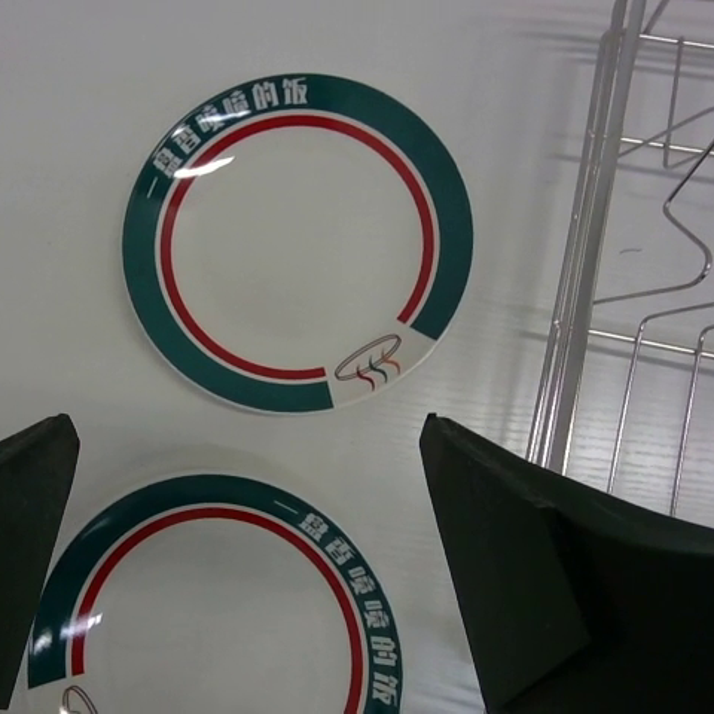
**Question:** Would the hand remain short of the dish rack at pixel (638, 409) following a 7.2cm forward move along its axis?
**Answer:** yes

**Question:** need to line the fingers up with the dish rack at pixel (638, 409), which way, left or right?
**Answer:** right

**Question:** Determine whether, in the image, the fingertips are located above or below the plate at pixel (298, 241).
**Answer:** below

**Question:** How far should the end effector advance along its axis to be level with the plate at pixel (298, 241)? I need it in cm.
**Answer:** about 19.2cm

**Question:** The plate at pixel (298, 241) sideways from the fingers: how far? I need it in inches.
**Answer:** right by 0.9in

